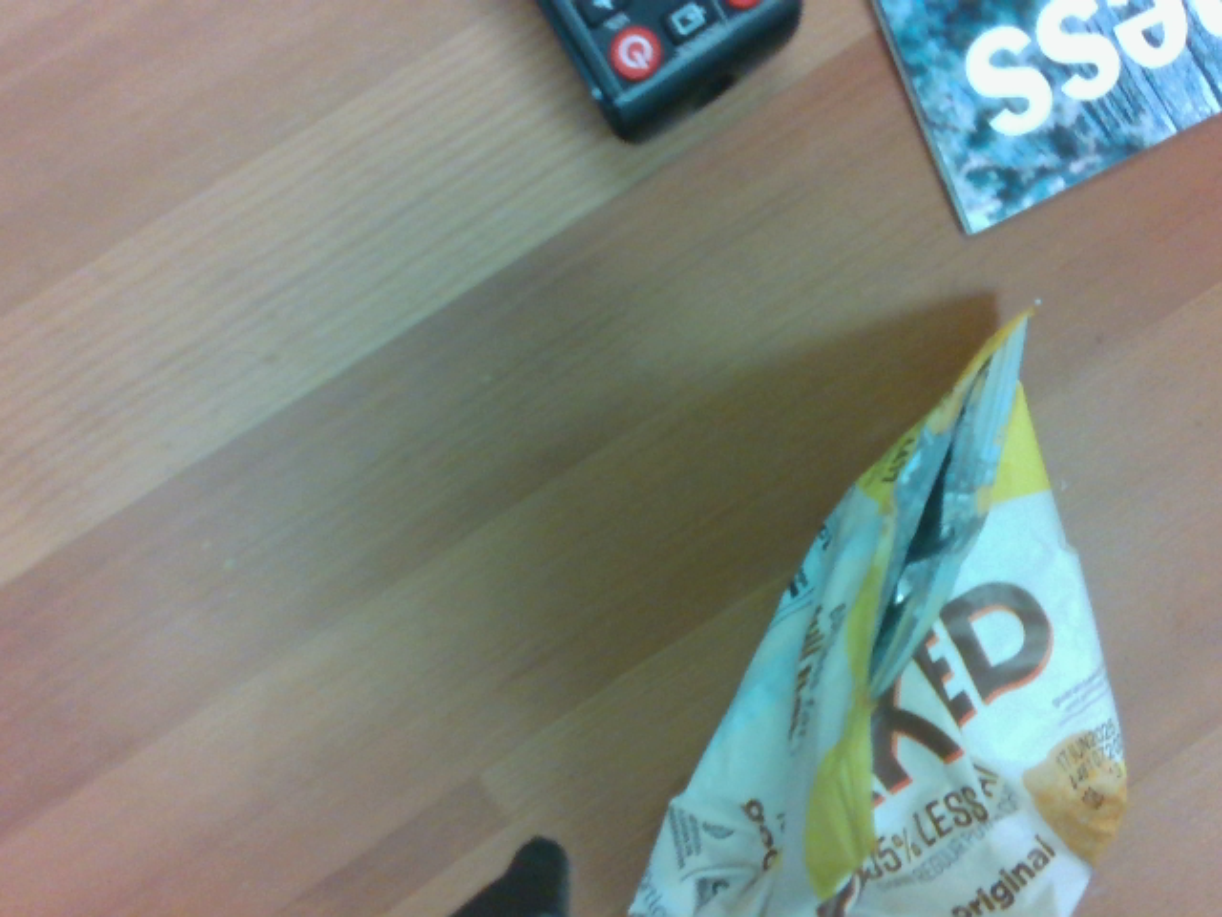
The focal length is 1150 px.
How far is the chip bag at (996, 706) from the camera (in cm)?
22.9
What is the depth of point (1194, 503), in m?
0.27
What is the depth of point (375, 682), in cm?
24.3
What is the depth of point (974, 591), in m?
0.23
